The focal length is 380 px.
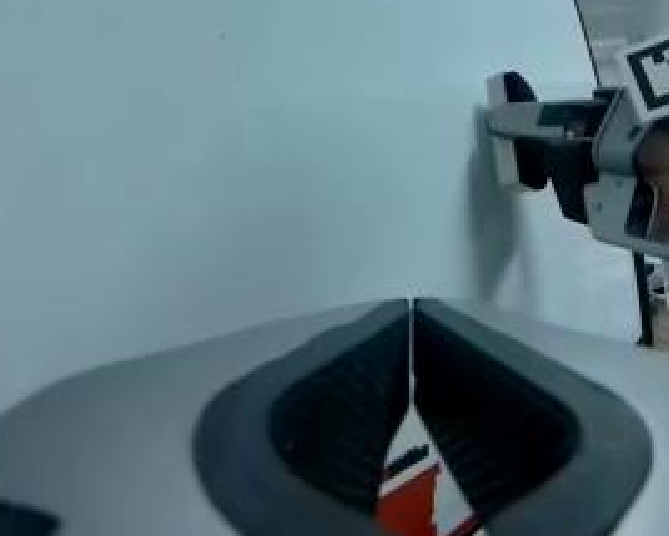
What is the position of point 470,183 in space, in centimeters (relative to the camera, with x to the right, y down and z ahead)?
(11.9, -7.0, 31.4)

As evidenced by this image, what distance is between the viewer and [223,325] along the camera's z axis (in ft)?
0.656

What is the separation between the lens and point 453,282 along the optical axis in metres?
0.298

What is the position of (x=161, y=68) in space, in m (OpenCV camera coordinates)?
(-0.094, -0.095, 0.172)

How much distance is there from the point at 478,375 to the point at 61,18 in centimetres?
22.4

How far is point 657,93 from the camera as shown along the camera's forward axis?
0.586 feet

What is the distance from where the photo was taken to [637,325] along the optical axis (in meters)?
0.604

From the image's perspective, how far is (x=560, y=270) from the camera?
411 mm

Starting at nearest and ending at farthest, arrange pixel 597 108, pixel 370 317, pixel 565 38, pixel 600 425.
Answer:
1. pixel 600 425
2. pixel 370 317
3. pixel 597 108
4. pixel 565 38

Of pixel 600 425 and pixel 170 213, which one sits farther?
pixel 170 213

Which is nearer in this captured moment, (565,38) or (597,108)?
(597,108)

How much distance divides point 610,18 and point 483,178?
4.459 metres

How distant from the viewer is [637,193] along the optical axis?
0.713 feet

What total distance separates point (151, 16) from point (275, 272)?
0.154 meters

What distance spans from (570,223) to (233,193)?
42.9 cm

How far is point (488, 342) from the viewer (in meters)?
0.089

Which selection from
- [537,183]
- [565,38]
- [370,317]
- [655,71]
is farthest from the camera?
[565,38]

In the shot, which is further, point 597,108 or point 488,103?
point 488,103

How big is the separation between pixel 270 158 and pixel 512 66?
0.349 m

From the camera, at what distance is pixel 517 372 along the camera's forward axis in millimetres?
77

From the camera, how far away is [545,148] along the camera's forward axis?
0.292 m

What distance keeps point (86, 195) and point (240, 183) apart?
0.076 metres

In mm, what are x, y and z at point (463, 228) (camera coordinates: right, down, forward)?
(106, -29, 305)
